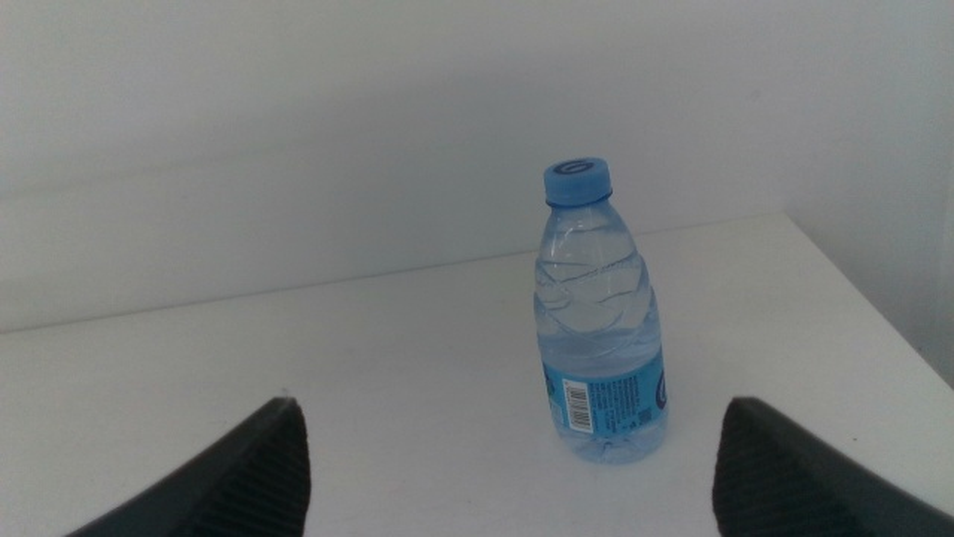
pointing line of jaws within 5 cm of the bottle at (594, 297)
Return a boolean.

False

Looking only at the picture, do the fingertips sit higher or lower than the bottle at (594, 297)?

Lower

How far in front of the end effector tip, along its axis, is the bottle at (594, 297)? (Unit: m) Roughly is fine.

0.20 m

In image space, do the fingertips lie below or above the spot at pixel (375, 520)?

Above

